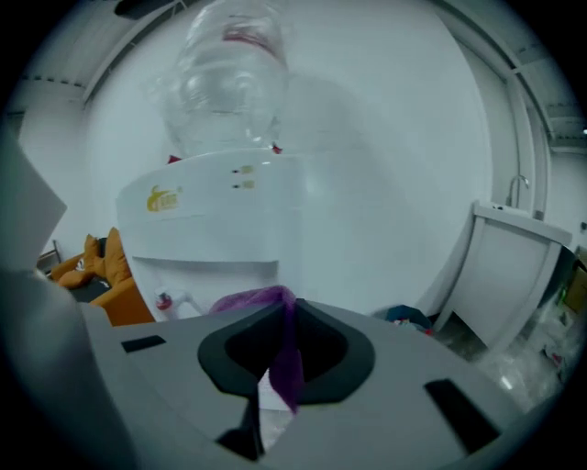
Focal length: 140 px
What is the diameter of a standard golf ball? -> A standard golf ball is about 43 mm in diameter.
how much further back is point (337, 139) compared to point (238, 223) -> 0.295 m
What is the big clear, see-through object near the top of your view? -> It is a clear plastic water bottle.
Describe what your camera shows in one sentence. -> A gripper holds something purple and soft in front of a white water dispenser in a white-walled room, with orange seating to the left and a white cabinet to the right.
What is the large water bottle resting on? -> The white water dispenser.
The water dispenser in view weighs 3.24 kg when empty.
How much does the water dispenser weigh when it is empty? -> The water dispenser weighs 3.24 kg when empty.
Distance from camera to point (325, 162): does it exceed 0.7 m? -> no
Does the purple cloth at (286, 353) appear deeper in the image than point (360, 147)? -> no
